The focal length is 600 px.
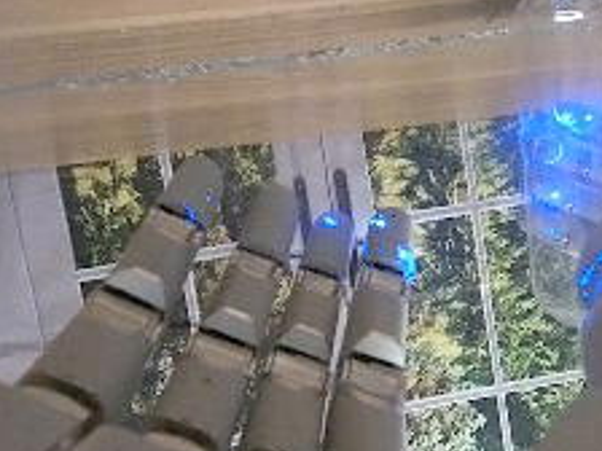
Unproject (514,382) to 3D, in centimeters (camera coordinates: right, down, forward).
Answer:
(24.8, 16.7, 65.4)

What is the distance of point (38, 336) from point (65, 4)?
458mm

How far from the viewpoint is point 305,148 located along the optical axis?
676mm

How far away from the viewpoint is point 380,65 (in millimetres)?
451

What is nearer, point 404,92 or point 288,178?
point 404,92

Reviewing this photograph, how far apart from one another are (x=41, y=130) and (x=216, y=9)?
25.6 cm

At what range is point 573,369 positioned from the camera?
2.136ft

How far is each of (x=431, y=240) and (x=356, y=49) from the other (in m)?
0.30

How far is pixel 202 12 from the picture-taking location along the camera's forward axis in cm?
33.5

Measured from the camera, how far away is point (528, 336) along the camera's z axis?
0.66 m

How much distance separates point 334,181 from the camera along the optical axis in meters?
0.67

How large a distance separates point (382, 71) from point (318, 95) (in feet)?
0.20

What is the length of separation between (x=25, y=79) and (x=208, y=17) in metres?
0.14

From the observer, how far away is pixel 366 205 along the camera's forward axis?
2.203 feet

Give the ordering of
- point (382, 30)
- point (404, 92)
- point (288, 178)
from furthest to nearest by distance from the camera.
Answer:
point (288, 178), point (404, 92), point (382, 30)

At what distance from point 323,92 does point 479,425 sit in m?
0.39

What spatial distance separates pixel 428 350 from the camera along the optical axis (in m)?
0.66

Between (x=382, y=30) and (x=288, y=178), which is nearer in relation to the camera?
(x=382, y=30)

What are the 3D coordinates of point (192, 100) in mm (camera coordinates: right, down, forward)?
(-79, -84, 487)

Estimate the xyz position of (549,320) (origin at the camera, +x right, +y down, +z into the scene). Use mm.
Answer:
(287, 101, 657)

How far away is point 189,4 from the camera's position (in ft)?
1.06

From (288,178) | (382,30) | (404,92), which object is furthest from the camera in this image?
(288,178)
